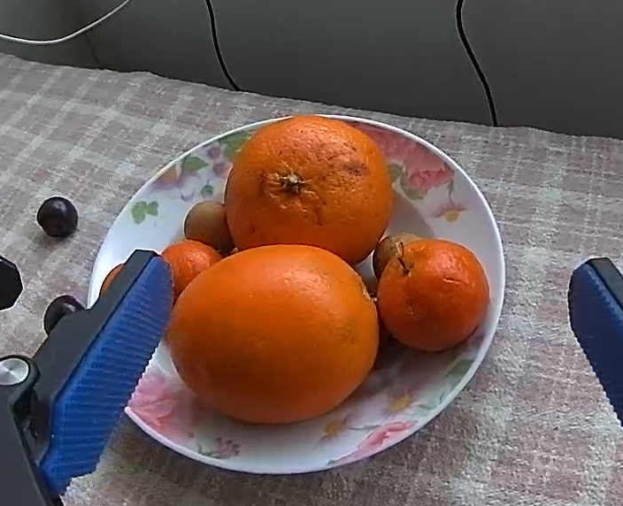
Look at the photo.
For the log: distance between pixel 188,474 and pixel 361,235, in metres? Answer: About 0.126m apart.
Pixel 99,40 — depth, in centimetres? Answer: Maybe 60.5cm.
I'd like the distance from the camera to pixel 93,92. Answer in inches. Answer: Around 15.2in.
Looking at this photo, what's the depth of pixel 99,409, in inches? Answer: Maybe 3.4in.
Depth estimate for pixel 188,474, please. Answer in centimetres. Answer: Looks like 21.5cm.
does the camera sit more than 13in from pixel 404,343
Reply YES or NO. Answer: NO.
